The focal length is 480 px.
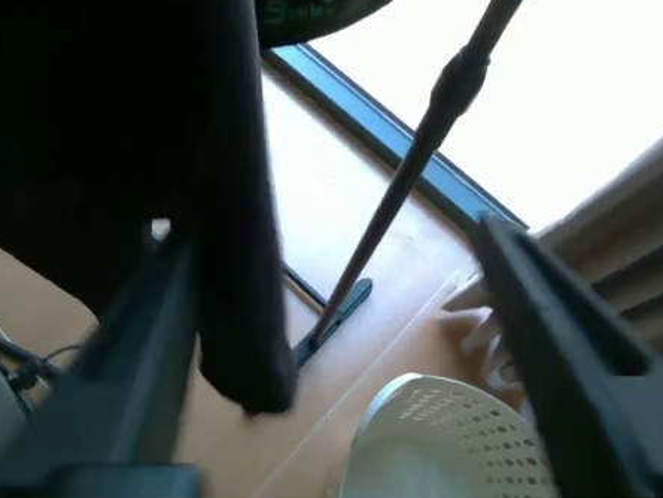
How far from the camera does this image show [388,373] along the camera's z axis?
110.5cm

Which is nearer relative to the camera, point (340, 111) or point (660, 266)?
point (660, 266)

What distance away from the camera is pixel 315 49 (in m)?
1.432

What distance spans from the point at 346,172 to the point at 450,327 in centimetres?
48.5

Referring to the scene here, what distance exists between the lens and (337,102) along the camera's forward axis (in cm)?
135.3

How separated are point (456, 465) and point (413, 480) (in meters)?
0.094

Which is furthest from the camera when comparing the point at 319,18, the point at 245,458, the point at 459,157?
the point at 459,157

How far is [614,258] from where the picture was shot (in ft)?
2.476

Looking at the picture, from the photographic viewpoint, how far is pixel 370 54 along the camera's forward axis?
1360 millimetres

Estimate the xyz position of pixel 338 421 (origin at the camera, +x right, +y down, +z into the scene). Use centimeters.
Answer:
(1.7, 37.5, 104.2)

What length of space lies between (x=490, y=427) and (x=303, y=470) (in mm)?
391

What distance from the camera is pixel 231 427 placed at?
0.996 metres

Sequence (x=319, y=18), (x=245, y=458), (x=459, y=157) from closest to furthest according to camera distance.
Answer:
(x=319, y=18) → (x=245, y=458) → (x=459, y=157)

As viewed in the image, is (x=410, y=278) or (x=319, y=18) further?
(x=410, y=278)

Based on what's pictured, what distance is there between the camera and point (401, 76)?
1.336 m

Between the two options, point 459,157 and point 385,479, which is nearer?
point 385,479

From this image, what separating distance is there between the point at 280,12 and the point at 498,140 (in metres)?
0.874

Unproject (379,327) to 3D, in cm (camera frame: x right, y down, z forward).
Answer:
(11.4, 18.6, 114.3)

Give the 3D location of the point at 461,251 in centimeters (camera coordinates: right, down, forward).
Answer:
(34.1, 0.6, 127.3)

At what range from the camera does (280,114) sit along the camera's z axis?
1.342m

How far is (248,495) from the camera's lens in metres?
0.955

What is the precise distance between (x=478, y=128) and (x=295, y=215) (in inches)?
21.33

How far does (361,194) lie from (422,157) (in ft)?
2.779
